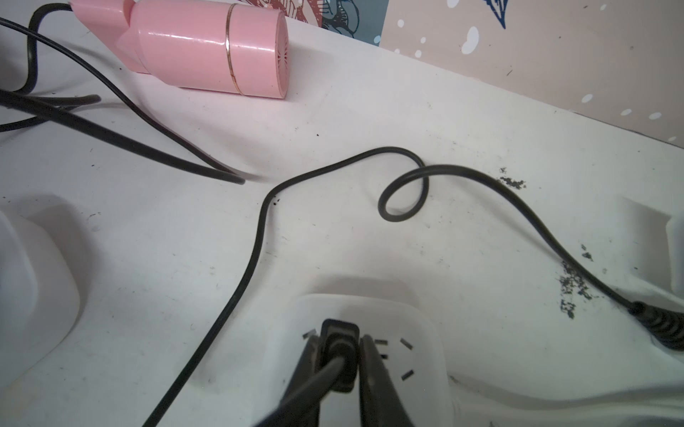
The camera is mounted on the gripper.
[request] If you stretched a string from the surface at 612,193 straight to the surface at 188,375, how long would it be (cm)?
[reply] 39.0 centimeters
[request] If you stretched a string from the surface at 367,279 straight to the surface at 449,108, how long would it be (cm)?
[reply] 20.9 centimeters
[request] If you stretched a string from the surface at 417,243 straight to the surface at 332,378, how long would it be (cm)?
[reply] 13.8 centimeters
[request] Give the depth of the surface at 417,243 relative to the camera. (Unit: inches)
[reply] 7.6 inches
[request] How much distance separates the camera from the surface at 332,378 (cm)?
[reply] 7.3 centimeters
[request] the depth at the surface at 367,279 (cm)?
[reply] 17.6 centimeters
